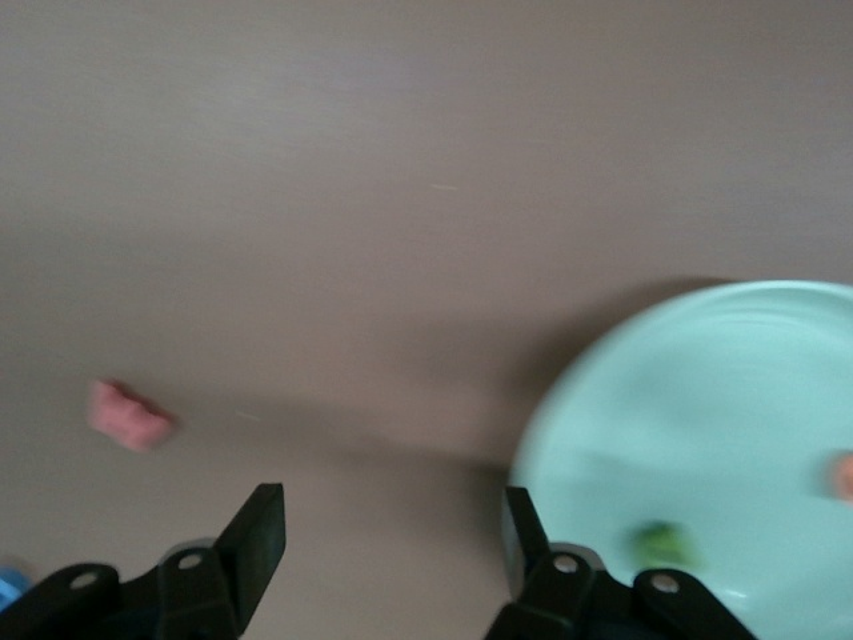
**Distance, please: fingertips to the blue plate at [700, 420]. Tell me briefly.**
Roughly 145 millimetres.

